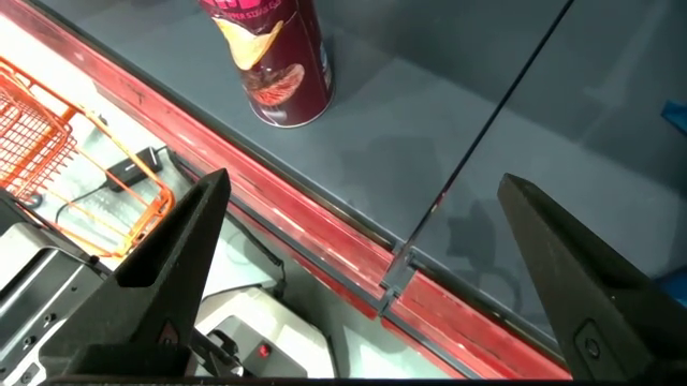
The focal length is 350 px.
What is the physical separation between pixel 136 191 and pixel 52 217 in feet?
1.182

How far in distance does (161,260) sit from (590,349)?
3.99 inches

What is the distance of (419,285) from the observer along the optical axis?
9.22 inches

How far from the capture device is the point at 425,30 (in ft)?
0.991

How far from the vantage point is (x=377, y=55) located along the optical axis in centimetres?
29.8

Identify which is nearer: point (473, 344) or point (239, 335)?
point (473, 344)

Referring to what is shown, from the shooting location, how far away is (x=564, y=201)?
23.9cm

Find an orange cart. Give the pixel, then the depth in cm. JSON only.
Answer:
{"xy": [64, 139], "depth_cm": 85.9}

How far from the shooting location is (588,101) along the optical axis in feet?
0.868

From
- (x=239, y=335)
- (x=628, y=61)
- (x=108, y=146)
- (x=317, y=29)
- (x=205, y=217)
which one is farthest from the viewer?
(x=108, y=146)

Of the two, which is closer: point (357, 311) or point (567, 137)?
point (567, 137)

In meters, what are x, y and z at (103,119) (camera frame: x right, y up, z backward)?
(-1.030, 0.317, -1.544)

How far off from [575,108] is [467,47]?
9.5cm

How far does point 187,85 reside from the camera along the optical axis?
30.4 centimetres

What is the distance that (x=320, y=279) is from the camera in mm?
1173

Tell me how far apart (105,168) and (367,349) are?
1246mm

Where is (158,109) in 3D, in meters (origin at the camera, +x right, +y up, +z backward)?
(-0.162, 0.074, -0.317)

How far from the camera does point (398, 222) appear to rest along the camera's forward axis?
0.244m
